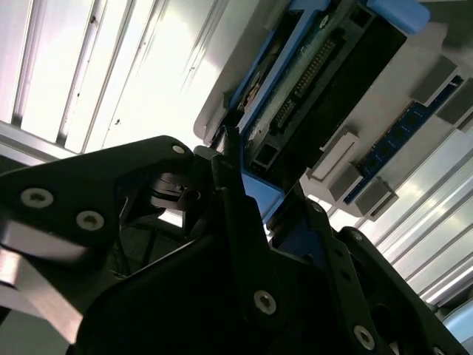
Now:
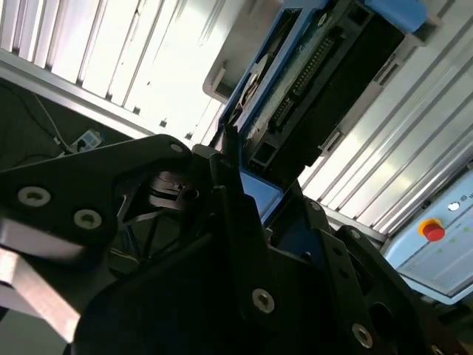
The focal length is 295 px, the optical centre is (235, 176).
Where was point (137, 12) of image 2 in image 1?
[94, 20]
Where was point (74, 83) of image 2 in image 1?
[9, 124]
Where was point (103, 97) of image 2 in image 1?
[53, 142]
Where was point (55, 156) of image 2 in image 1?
hidden
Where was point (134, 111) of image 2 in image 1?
hidden
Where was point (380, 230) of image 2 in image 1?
[429, 301]
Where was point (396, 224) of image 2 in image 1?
[451, 295]
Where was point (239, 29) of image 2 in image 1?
[249, 45]
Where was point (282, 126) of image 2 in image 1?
moved
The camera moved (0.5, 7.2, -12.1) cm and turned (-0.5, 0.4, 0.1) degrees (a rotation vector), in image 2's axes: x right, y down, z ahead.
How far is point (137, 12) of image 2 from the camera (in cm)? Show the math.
Same point in image 1: (94, 20)
Lens distortion: small
Corrected for the turn = (94, 20) rotated by (0.5, -0.4, -0.1) degrees = (91, 16)
Parallax in x = 91 - 137 = -46 px
Pixels from centre = 91 - 235 = -144 px
Depth = (focal length * move right - pixels from centre * move ahead) / parallax = (295 * 0.5 - (-144) * (-12.1)) / (-46) = (147.5 - 1742.4) / (-46) = -1594.9 / (-46) = 34.7 cm
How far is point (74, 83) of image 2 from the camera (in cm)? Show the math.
Same point in image 1: (9, 124)
Lens distortion: small
Corrected for the turn = (9, 124) rotated by (0.5, -0.4, -0.1) degrees = (5, 121)
Parallax in x = 5 - 74 = -69 px
Pixels from centre = 5 - 235 = -230 px
Depth = (focal length * move right - pixels from centre * move ahead) / parallax = (295 * 0.5 - (-230) * (-12.1)) / (-69) = (147.5 - 2783) / (-69) = -2635.5 / (-69) = 38.2 cm
